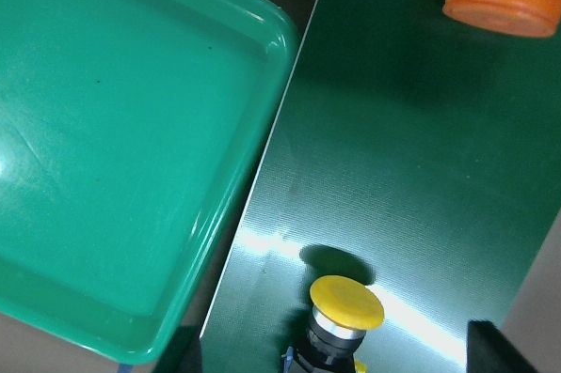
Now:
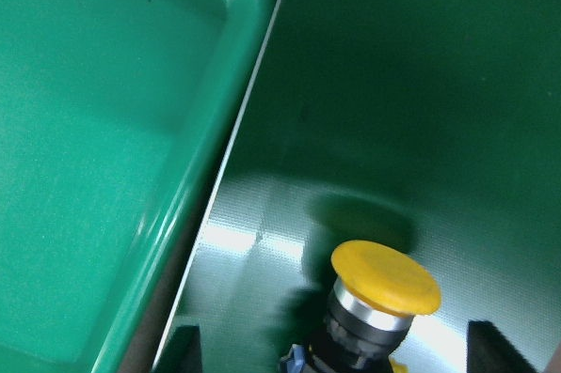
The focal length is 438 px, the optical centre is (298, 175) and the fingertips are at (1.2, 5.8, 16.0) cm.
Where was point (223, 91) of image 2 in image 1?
[261, 115]
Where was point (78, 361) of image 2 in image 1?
[152, 316]
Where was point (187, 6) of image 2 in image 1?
[238, 51]
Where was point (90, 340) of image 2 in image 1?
[161, 301]
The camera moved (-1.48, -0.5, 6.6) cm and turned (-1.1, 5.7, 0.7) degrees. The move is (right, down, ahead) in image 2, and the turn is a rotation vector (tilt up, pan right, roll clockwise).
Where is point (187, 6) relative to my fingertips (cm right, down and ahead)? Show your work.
In image 1: (238, 51)
Lens distortion: small
Corrected for the turn = (238, 51) rotated by (1.1, -5.7, -0.7) degrees = (191, 40)
Shift in y = 40 − 6 = 34 px
Pixels from centre = 40 − 175 = -135 px
Depth = (focal length × move down − pixels from centre × move ahead) / shift = (438 × (-0.5) − (-135) × 6.6) / 34 = (-219 − (-891)) / 34 = 672 / 34 = 19.8 cm
Right of the camera = (x − centre x) × depth / focal length = (187 − 298) × 19.8 / 438 = -5.0 cm
Down from the camera = (y − centre y) × depth / focal length = (6 − 175) × 19.8 / 438 = -7.6 cm
From the fingertips = (right, down, depth) − fingertips = (-5.0, -7.6, 19.8) − (1.2, 5.8, 16.0) = (-6.2, -13.4, 3.8) cm
Between the fingers? no
